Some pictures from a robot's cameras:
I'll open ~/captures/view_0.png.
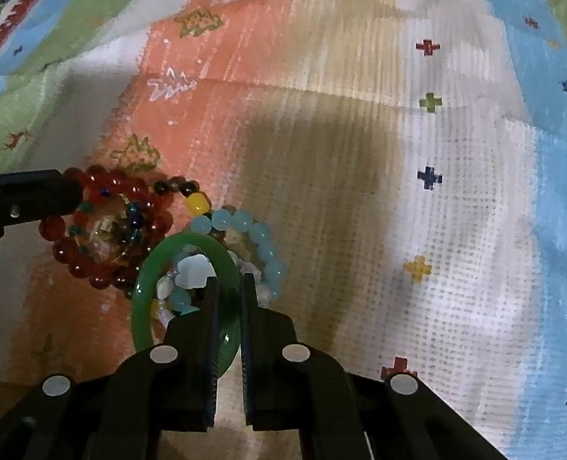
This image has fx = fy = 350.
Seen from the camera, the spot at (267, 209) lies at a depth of 7.7 in.
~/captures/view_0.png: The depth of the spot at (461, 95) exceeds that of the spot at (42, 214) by 3.5 in.
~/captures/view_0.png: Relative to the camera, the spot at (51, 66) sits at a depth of 9.3 in.
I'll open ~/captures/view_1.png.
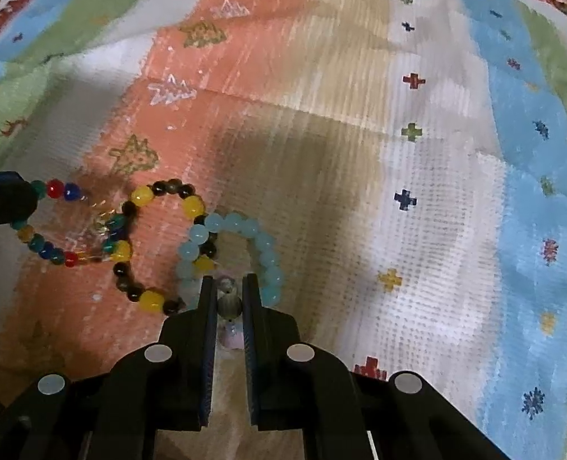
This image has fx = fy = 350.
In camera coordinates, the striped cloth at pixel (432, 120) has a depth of 9.6 in.
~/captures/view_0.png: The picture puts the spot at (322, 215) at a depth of 7.5 in.
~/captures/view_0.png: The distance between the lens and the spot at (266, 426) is 2.7 in.
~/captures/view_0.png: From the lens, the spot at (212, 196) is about 7.9 in away.
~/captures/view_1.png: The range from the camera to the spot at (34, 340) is 6.6 in.
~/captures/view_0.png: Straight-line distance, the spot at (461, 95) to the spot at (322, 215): 5.3 in.
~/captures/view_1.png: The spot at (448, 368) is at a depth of 7.1 in.
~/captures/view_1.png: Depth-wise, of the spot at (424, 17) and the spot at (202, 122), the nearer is the spot at (202, 122).
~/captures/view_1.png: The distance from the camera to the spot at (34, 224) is 7.8 in.
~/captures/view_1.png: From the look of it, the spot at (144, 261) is 7.7 in from the camera.
